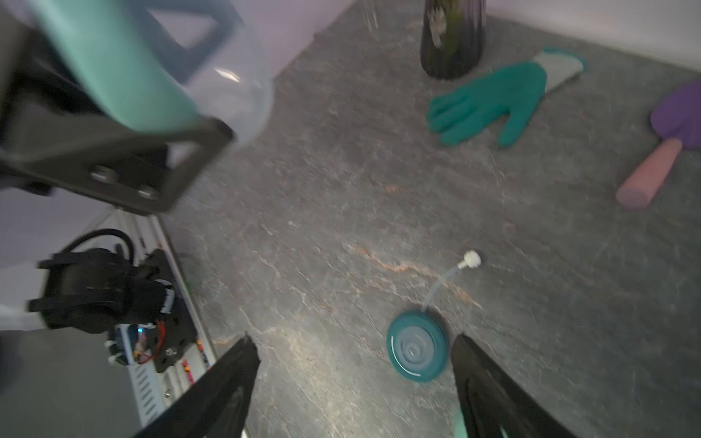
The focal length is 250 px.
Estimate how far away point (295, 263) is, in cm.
37.2
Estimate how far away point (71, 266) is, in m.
0.30
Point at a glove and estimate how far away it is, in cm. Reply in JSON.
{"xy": [509, 92], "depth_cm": 36.3}
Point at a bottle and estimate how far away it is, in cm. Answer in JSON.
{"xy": [454, 19], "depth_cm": 35.1}
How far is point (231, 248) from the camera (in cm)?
41.8
